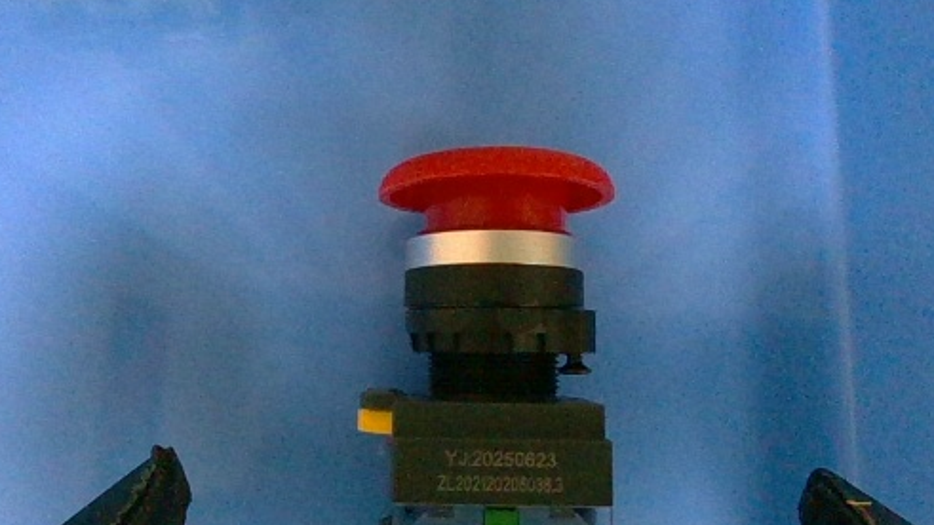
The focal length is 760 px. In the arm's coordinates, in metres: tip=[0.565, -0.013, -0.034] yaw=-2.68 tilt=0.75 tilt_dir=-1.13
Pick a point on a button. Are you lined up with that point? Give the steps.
Button: pixel (499, 408)
Where the gripper would land if lowered vertically: (475, 462)
Gap right in the image ≈ 0.004 m
Gap up in the image ≈ 0.008 m
Image right, in the arm's axes = (cos(yaw), sin(yaw)) = (cos(-2.68), sin(-2.68)) = (-0.895, -0.445)
Image up, in the arm's axes = (-sin(yaw), cos(yaw)) = (0.445, -0.895)
Move = gap right × image right + gap up × image up = 0.004 × (-0.895, -0.445) + 0.008 × (0.445, -0.895) = (0.000, -0.009) m
Target = tip + move = (0.565, -0.013) + (0.000, -0.009) = (0.565, -0.022) m
Length of the move = √(0.000² + (-0.009)²) = 0.009 m
Lined up (within 0.02 m)? 0.009 < 0.02, so yes
